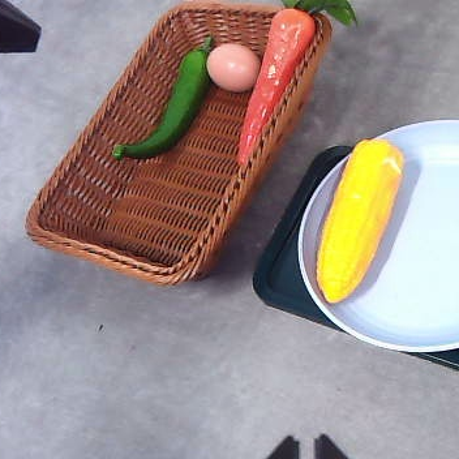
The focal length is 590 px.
> how far is it the yellow-orange corn at pixel (359, 217) to the green pepper at pixel (174, 107)
[cm]
24 cm
> What would you say the width of the yellow-orange corn at pixel (359, 217) is? [cm]
4 cm
> How long is the yellow-orange corn at pixel (359, 217), measured along its longest visible side? [cm]
13 cm
> how far is the brown wicker basket at pixel (157, 183) from the pinkish egg-like ball at pixel (231, 67) in real life
[cm]
13 cm
